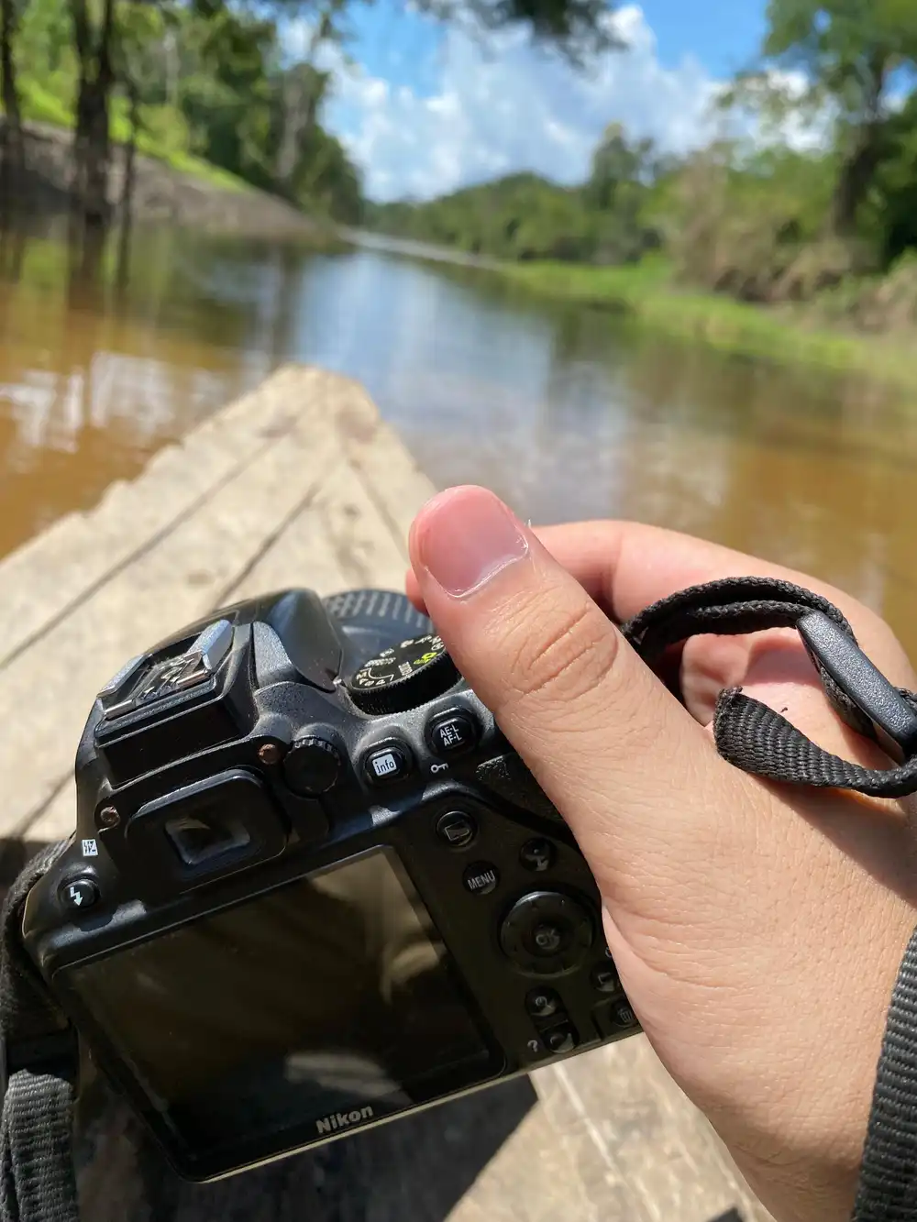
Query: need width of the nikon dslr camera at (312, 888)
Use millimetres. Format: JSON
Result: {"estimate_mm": 107}
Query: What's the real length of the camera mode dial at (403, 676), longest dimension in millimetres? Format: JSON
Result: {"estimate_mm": 21}
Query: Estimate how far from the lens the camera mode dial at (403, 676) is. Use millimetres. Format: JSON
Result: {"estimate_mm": 270}
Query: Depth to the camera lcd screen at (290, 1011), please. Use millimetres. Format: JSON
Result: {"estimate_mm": 281}
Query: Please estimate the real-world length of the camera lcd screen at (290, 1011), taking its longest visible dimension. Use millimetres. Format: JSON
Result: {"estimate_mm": 72}
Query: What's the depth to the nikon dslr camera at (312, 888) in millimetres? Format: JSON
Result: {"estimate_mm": 267}
